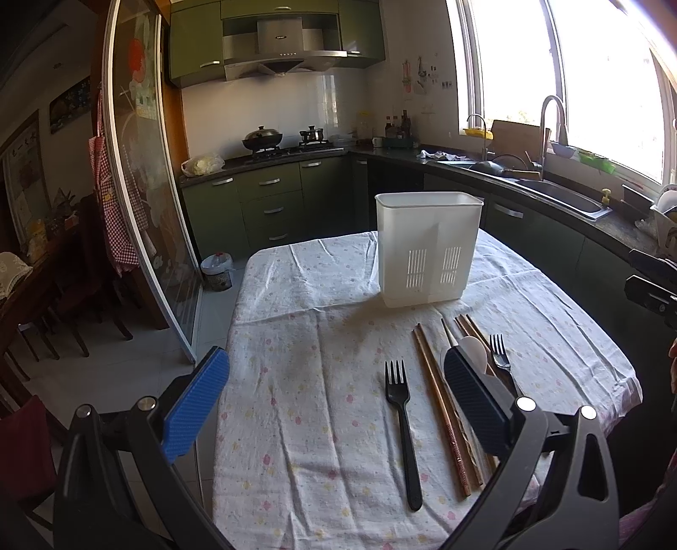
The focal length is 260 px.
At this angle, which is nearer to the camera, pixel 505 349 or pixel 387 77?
pixel 505 349

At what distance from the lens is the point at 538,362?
0.25 metres

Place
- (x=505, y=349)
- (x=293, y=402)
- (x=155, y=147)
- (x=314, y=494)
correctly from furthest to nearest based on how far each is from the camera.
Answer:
(x=155, y=147) → (x=505, y=349) → (x=293, y=402) → (x=314, y=494)

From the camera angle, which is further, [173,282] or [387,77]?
[387,77]

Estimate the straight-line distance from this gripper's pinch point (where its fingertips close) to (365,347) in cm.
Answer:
20.1

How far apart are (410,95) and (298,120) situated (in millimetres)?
1009

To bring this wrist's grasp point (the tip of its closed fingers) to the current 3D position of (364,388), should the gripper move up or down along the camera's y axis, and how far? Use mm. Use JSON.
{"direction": "down", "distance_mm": 88}

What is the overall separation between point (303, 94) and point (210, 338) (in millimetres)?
2121

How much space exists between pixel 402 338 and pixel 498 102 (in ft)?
5.58

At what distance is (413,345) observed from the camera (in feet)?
1.03

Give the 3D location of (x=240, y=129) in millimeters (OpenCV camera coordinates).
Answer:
(-830, -1281, 1892)

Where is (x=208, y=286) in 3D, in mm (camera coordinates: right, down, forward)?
(-953, 70, 1789)

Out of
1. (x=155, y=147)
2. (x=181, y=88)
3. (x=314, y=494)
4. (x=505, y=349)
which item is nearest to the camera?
(x=314, y=494)

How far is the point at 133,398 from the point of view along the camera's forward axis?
939mm

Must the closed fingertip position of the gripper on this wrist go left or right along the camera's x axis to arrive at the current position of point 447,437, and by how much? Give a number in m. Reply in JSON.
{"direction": "right", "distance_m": 0.110}

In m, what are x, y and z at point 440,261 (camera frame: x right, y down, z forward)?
(0.144, -0.022, 0.340)

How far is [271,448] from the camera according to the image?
211 millimetres

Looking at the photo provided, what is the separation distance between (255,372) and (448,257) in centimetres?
29.6

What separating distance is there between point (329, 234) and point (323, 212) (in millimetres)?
207

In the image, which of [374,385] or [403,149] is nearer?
[374,385]

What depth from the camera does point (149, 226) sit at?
988 mm

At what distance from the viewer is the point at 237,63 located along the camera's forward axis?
4.179 ft

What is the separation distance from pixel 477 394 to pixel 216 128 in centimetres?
243.6

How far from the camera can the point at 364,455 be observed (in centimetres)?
20.0

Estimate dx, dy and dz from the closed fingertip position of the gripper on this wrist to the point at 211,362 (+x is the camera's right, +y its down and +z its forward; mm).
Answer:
(-51, 1, -35)

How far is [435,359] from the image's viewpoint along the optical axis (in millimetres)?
289

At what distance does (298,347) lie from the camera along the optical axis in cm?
32.9
